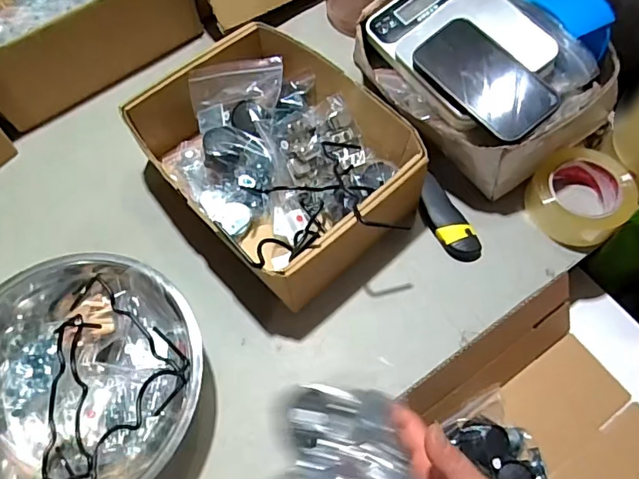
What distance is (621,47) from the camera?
775mm

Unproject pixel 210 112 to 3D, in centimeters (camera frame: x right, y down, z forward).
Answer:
(-13.6, -15.9, 62.2)

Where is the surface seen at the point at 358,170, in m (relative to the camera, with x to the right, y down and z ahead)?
(0.047, -0.084, 0.606)

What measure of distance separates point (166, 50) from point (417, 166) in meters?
0.456

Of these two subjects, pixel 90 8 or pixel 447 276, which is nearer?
pixel 447 276

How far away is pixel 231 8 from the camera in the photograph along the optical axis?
72.4 cm

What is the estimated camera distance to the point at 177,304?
1.643 ft

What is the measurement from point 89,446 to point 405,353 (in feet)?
1.076

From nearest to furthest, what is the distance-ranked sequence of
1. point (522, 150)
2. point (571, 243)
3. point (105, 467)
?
point (105, 467) → point (522, 150) → point (571, 243)

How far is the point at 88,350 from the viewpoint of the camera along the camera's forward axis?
1.662 ft

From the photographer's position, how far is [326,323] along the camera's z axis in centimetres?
55.9

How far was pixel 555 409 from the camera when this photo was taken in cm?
59.0

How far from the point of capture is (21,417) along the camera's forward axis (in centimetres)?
50.1

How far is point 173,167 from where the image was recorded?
639 millimetres

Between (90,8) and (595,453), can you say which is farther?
(90,8)

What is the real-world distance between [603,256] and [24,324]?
0.709 metres

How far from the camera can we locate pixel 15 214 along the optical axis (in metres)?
0.609

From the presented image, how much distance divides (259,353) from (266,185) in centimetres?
20.4

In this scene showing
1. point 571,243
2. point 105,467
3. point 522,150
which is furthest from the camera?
point 571,243

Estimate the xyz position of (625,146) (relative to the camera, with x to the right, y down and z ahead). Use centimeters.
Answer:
(36.4, -11.0, 59.2)

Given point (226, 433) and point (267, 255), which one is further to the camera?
point (267, 255)

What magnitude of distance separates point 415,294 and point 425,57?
0.282 meters

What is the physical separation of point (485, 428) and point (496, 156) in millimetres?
298
